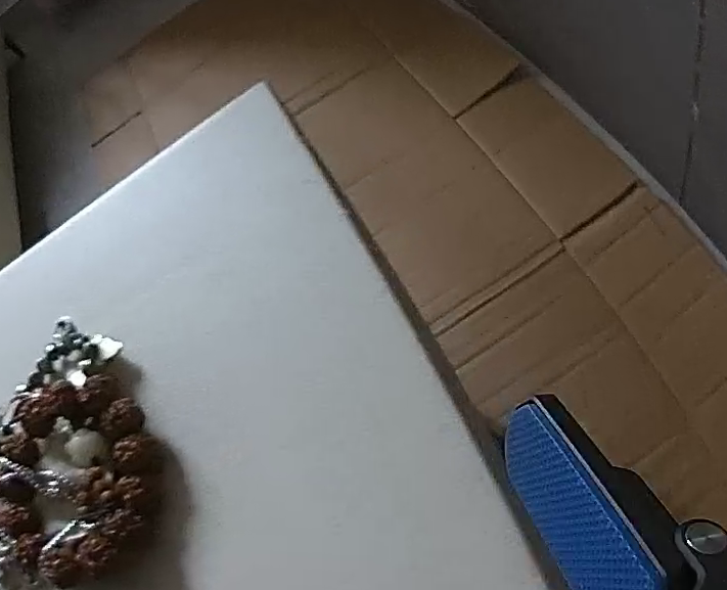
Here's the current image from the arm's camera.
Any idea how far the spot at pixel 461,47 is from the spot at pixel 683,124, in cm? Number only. 42.2
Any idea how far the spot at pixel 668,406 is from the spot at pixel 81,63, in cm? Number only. 132.5
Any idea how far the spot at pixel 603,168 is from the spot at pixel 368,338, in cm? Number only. 59.0
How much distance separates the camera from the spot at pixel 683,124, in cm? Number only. 56.3
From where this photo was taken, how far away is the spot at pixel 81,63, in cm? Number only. 125.8
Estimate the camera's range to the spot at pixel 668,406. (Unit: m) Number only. 0.596
